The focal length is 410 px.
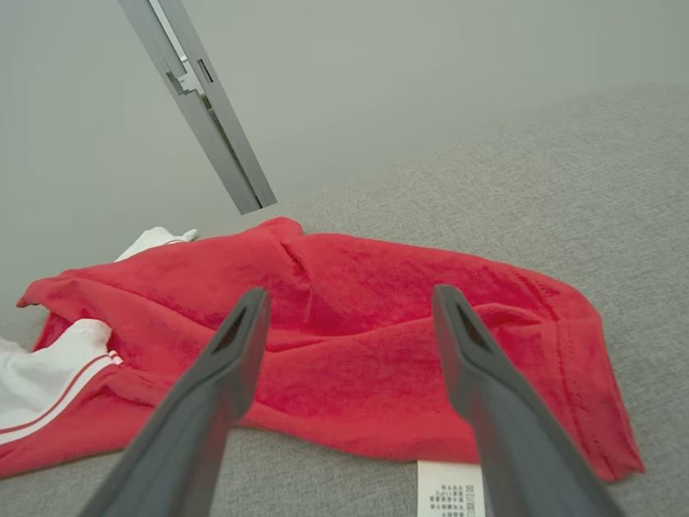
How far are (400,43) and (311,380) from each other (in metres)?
0.588

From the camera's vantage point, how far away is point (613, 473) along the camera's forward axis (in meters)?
0.147

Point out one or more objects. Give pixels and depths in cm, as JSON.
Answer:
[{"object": "red hem", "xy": [344, 367], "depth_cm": 19.9}]

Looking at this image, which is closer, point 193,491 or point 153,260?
point 193,491

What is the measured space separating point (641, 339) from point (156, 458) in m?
0.205

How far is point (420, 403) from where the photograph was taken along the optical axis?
0.185 meters

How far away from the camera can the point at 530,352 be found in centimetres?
17.5

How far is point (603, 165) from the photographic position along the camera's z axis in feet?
0.972

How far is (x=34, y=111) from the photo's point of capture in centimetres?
63.9

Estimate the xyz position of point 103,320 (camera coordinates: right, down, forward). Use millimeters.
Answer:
(-184, 47, 302)

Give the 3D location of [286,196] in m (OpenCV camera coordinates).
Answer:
(-0.107, -0.115, 0.753)

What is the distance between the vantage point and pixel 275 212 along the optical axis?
0.425m

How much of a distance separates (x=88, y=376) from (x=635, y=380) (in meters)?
0.299

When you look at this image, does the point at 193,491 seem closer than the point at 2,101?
Yes

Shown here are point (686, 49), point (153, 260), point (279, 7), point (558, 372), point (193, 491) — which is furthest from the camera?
point (686, 49)

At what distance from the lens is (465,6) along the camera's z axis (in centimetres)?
60.6

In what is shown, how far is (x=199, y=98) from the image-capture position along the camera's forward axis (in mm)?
656

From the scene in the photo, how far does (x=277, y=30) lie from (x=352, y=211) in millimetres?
401
